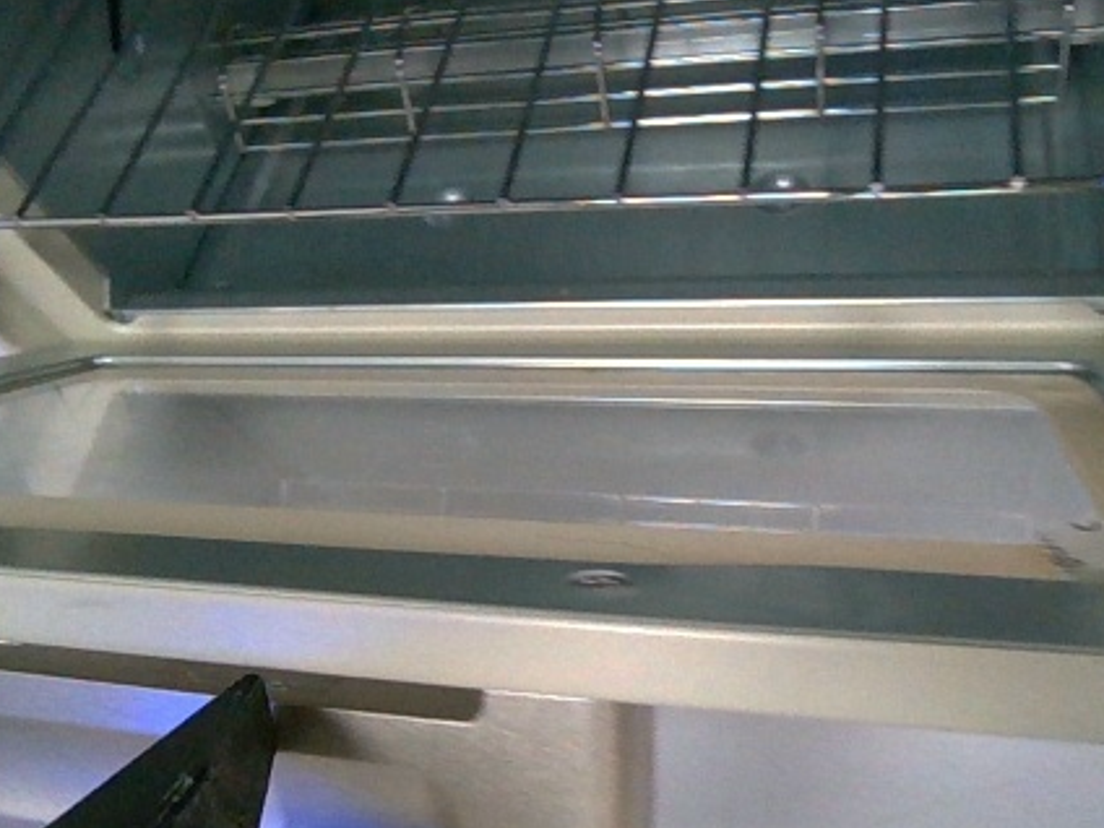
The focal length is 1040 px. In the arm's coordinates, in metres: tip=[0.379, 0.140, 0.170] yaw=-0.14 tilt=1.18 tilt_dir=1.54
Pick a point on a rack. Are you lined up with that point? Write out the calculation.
Rack: pixel (818, 92)
Spot straight below the gripper: (673, 703)
Error right in the picture ≈ 0.034 m
Error up in the picture ≈ 0.210 m
Picture right, in the arm's axes = (cos(yaw), sin(yaw)) = (cos(-0.14), sin(-0.14)) = (0.990, -0.140)
Picture up, in the arm's axes = (-sin(yaw), cos(yaw)) = (0.140, 0.990)
Move = error right × picture right + error up × picture up = 0.034 × (0.990, -0.140) + 0.210 × (0.140, 0.990) = (0.063, 0.203) m
Target = tip + move = (0.379, 0.140) + (0.063, 0.203) = (0.442, 0.343) m
Length of the move = √(0.063² + 0.203²) = 0.213 m
Lined up (within 0.02 m)? 0.213 ≥ 0.02, so no
